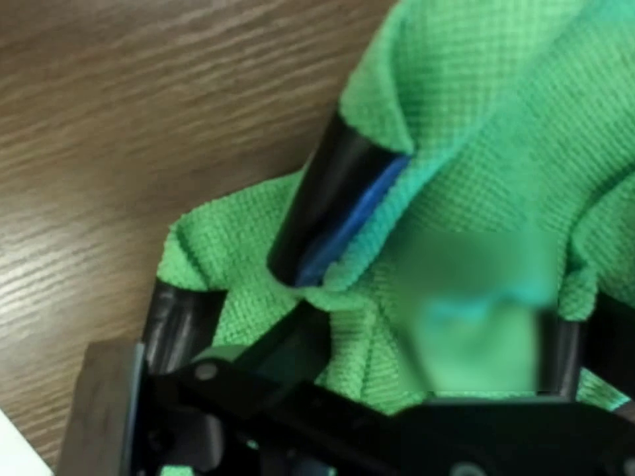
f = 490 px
Q: Tell me the distance from the viewpoint to point <235, 127>. Use centimeters.
A: About 16 centimeters.
Q: Tell me the distance from the viewpoint to point <53, 283>. Use centimeters.
A: Depth: 18 centimeters.
Q: Depth reading at point <225, 439> (centimeters)?
A: Approximately 11 centimeters.
